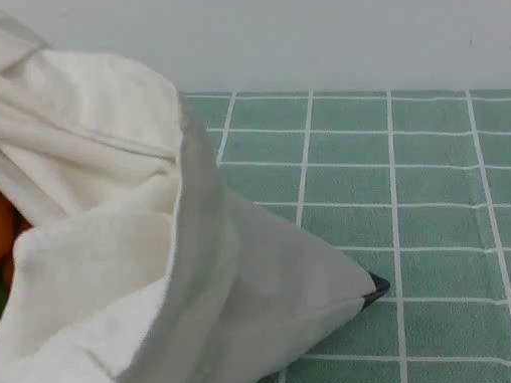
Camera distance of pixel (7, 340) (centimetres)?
23 centimetres from the camera.
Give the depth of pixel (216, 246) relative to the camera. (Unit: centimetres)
The camera is 24 centimetres from pixel (216, 246).
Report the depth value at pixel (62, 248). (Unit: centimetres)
I'd say 23 centimetres.
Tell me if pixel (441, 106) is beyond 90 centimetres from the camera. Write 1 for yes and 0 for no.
0
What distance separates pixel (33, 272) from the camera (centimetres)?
Depth: 23 centimetres.
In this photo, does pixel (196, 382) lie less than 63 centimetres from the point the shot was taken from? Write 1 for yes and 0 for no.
1
